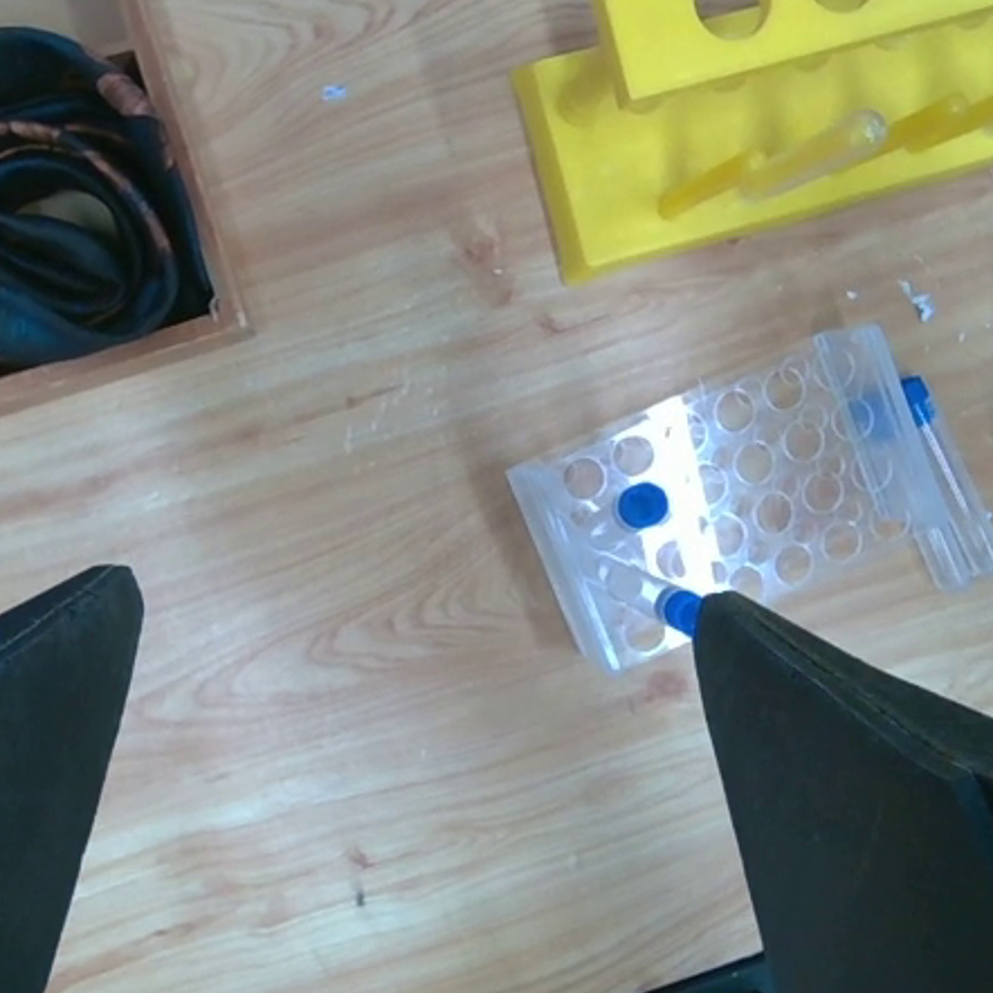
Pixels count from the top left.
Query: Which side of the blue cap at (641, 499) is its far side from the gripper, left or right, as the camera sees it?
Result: right
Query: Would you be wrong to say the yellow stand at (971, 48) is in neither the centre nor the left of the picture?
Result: no
